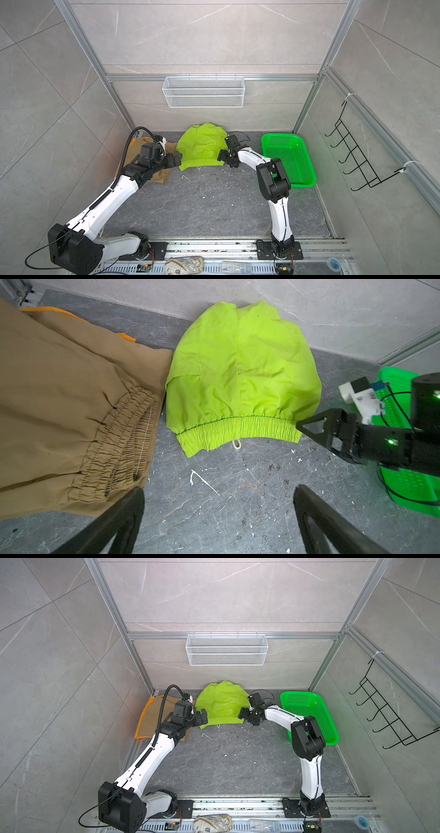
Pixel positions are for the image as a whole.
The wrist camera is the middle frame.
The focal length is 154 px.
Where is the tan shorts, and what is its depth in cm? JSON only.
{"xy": [59, 386], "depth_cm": 20.8}
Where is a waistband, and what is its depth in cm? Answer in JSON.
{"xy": [237, 428], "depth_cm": 32.0}
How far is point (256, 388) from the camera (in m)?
0.33
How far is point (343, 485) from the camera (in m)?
0.38
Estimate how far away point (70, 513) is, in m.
0.23
